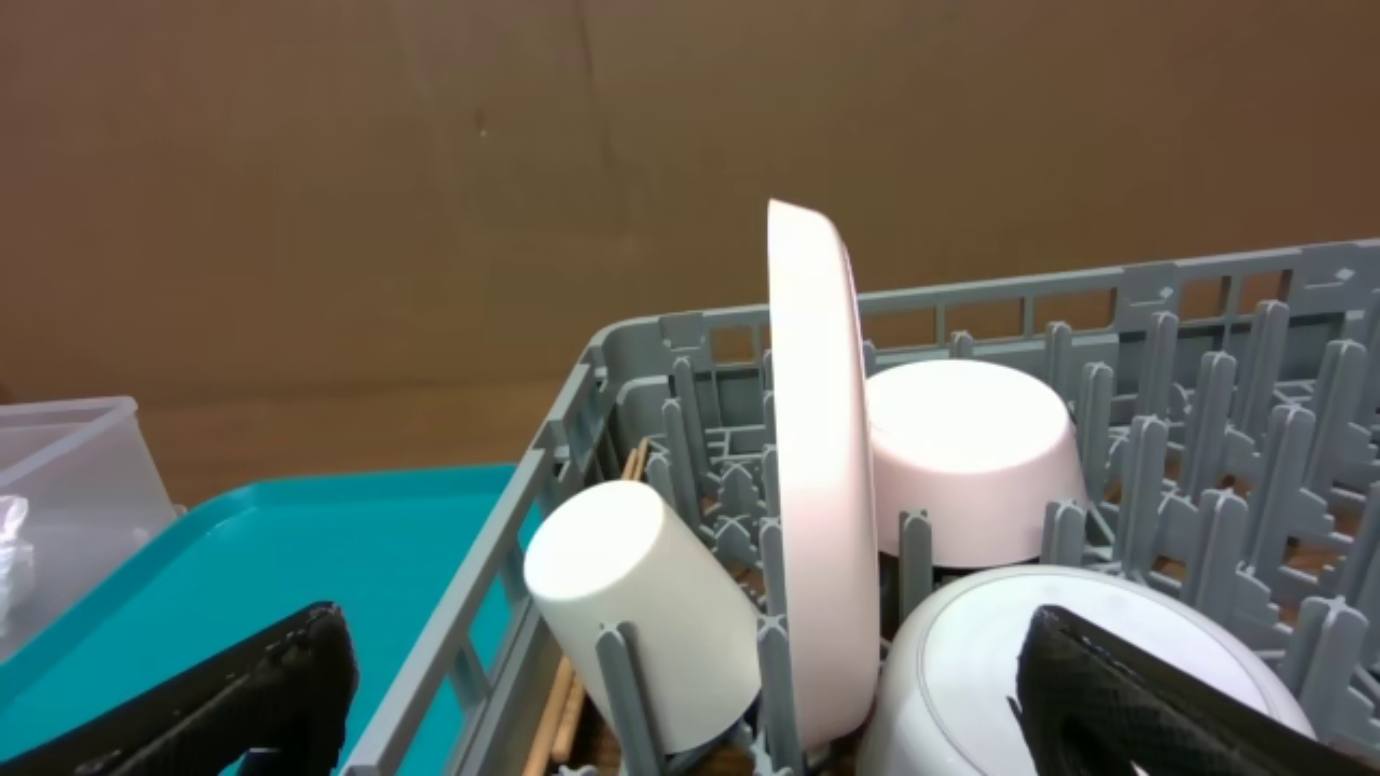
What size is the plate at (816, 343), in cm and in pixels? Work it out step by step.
True span ≈ 14.3 cm
Edge pixels: (809, 212), (841, 732)
Apparent span = √((841 − 809)² + (732 − 212)²) = 521 px
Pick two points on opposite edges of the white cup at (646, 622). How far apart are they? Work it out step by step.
True span ≈ 10.3 cm
Edge pixels: (556, 509), (730, 726)
Apparent span = √((730 − 556)² + (726 − 509)²) = 278 px
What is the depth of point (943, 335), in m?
0.439
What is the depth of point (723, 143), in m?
0.553
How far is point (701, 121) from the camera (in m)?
0.547
